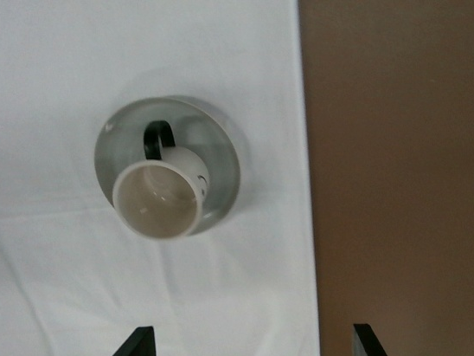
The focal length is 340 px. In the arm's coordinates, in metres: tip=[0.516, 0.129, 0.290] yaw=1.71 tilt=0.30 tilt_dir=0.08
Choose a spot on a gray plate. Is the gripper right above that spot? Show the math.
Gray plate: pixel (218, 156)
Going straight down, the gripper lands at: (268, 163)
Error right in the image ≈ -0.063 m
Error up in the image ≈ 0.012 m
Image right, in the arm's axes = (cos(yaw), sin(yaw)) = (cos(1.71), sin(1.71)) = (-0.139, 0.990)
Image up, in the arm's axes = (-sin(yaw), cos(yaw)) = (-0.990, -0.139)
Move = error right * image right + error up * image up = -0.063 * (-0.139, 0.990) + 0.012 * (-0.990, -0.139) = (-0.003, -0.064) m
New position = tip + move = (0.516, 0.129) + (-0.003, -0.064) = (0.513, 0.065) m
Length of the move = sqrt((-0.003)^2 + (-0.064)^2) = 0.064 m
Lined up (within 0.02 m)? 0.064 >= 0.02, so no
